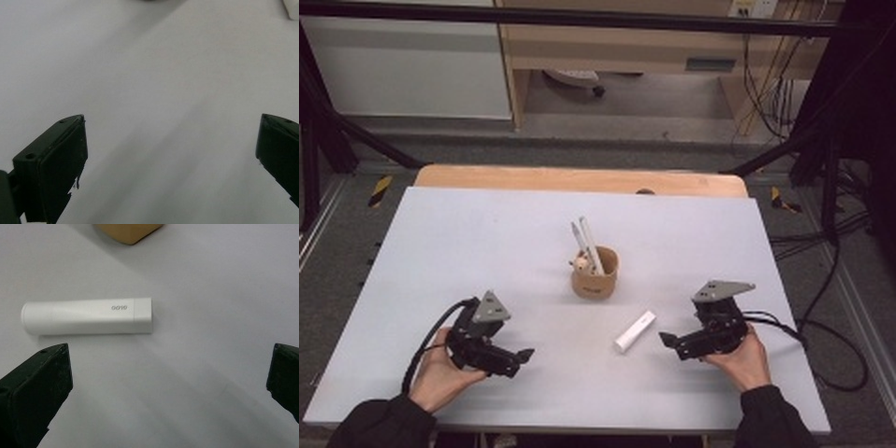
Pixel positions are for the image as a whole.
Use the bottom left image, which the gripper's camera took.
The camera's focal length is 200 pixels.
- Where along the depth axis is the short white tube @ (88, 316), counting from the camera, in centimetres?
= 13.5
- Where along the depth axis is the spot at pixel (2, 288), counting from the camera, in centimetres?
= 17.9
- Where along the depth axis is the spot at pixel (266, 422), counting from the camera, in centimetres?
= 11.5
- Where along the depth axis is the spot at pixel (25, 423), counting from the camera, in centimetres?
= 6.1
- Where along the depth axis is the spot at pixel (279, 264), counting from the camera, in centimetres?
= 16.7
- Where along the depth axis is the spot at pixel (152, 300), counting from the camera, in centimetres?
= 16.1
